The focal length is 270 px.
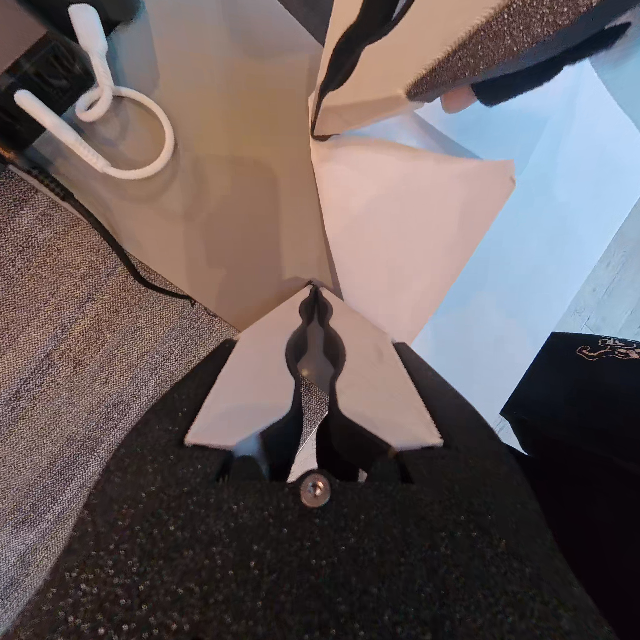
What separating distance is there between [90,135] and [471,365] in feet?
0.803

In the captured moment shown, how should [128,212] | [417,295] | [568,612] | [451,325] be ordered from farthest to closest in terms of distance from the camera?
[451,325], [128,212], [417,295], [568,612]

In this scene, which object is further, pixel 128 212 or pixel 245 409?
pixel 128 212

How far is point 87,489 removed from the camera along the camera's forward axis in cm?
75.4

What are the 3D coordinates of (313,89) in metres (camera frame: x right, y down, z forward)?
(-0.003, -0.125, 0.146)

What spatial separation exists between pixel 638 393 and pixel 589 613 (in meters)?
0.335

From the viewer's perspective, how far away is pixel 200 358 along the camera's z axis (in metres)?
0.794

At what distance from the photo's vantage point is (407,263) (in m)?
0.116

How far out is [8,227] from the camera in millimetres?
679

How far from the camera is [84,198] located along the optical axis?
0.128m

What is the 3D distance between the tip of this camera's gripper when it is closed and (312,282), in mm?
8

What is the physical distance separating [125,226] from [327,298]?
0.106 m

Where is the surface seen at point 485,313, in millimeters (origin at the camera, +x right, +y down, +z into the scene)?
(110, -4, 177)

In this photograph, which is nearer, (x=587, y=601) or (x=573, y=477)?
(x=587, y=601)

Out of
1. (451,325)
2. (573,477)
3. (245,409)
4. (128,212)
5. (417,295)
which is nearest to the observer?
(245,409)

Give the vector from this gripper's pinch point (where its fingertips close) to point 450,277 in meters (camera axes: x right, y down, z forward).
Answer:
(0.081, -0.012, 0.014)

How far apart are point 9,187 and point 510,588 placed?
3.580 ft

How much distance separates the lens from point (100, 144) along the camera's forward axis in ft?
0.419

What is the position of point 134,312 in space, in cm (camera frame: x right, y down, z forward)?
(-51.8, -2.2, 75.1)

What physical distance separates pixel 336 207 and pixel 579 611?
0.155 m

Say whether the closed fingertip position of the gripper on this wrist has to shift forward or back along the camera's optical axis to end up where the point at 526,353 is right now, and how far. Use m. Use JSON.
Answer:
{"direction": "forward", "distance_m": 0.033}

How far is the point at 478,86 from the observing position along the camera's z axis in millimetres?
96

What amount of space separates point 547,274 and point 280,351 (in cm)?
19.8

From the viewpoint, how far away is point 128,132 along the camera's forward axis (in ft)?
0.426

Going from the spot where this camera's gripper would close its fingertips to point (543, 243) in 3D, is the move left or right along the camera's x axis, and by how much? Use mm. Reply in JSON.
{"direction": "right", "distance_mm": 151}

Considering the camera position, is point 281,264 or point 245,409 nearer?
point 245,409

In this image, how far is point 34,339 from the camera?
70.6 centimetres
